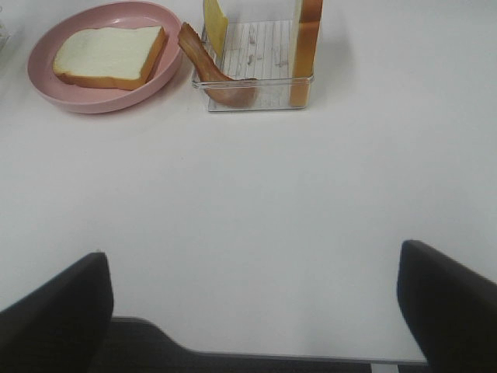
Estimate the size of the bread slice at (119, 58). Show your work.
Physical size ≈ 13.3 cm
Opposite edges: (53, 60), (156, 57)
Apparent size = √((156 − 53)² + (60 − 57)²) = 103 px
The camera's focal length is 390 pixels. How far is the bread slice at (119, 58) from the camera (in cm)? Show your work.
Depth = focal length × physical size ÷ apparent size = 390 × 13.3 ÷ 103 = 50.4 cm
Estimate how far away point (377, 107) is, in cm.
43.4
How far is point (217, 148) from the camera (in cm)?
42.5
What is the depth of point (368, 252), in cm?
34.1
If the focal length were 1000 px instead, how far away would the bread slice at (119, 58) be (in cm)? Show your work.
Depth = focal length × physical size ÷ apparent size = 1000 × 13.3 ÷ 103 = 129.1 cm
